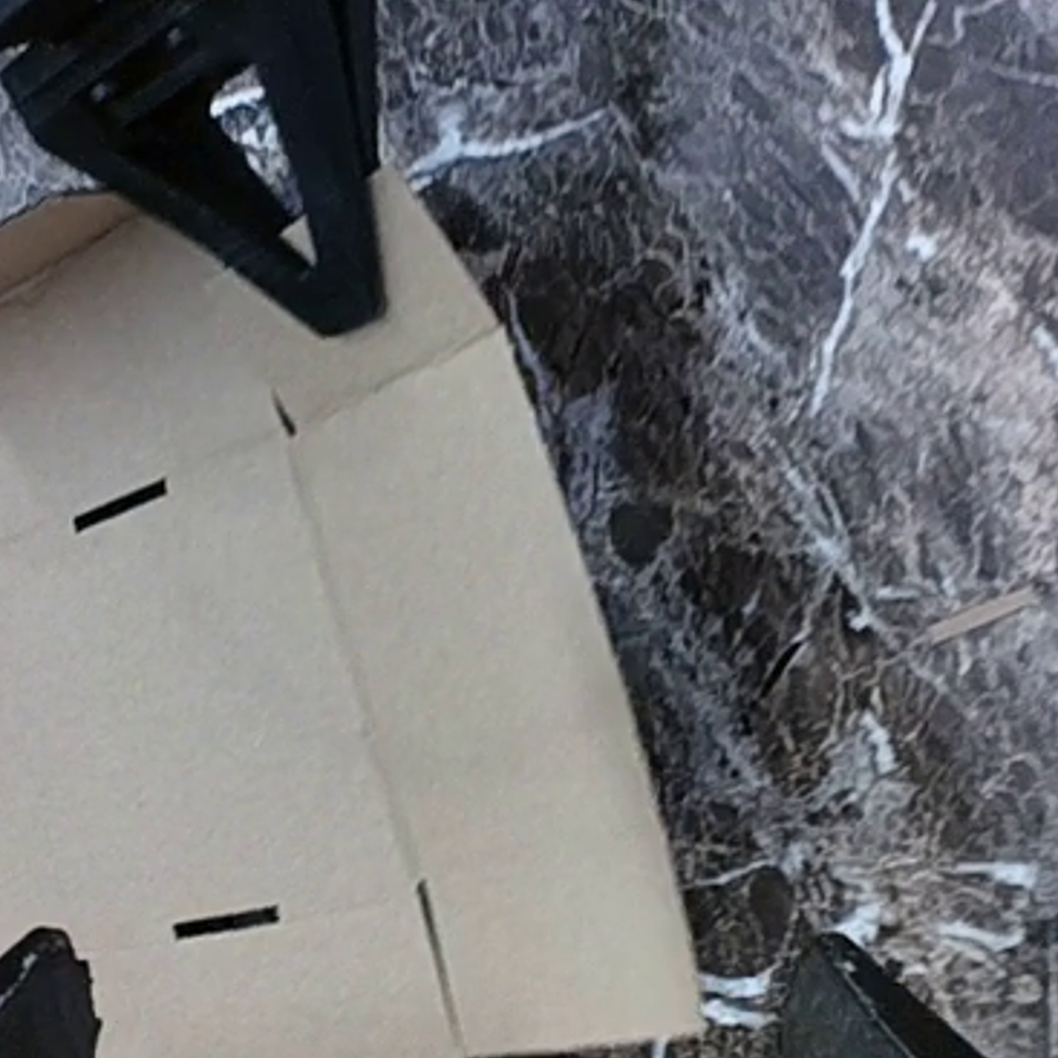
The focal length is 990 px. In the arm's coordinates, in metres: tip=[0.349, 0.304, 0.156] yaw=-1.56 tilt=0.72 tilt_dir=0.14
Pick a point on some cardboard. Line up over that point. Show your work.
Cardboard: at (217, 676)
Going straight down, the gripper lands at: (497, 883)
Gap right in the image ≈ -0.062 m
Gap up in the image ≈ 0.044 m
Image right, in the arm's axes = (cos(yaw), sin(yaw)) = (cos(-1.56), sin(-1.56)) = (0.011, -1.000)
Image up, in the arm's axes = (-sin(yaw), cos(yaw)) = (1.000, 0.011)
Move = gap right * image right + gap up * image up = -0.062 * (0.011, -1.000) + 0.044 * (1.000, 0.011) = (0.043, 0.062) m
Target = tip + move = (0.349, 0.304) + (0.043, 0.062) = (0.392, 0.366) m
Distance to move = sqrt(0.043^2 + 0.062^2) = 0.075 m
Lined up before moving (within 0.02 m)? 0.075 >= 0.02, so no
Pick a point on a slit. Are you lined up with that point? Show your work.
Slit: at (154, 491)
Going straight down, the gripper lands at: (497, 883)
Gap right in the image ≈ -0.078 m
Gap up in the image ≈ 0.085 m
Image right, in the arm's axes = (cos(yaw), sin(yaw)) = (cos(-1.56), sin(-1.56)) = (0.011, -1.000)
Image up, in the arm's axes = (-sin(yaw), cos(yaw)) = (1.000, 0.011)
Move = gap right * image right + gap up * image up = -0.078 * (0.011, -1.000) + 0.085 * (1.000, 0.011) = (0.084, 0.079) m
Target = tip + move = (0.349, 0.304) + (0.084, 0.079) = (0.433, 0.383) m
Distance to move = sqrt(0.084^2 + 0.079^2) = 0.115 m
Lined up (within 0.02 m)? 0.115 >= 0.02, so no
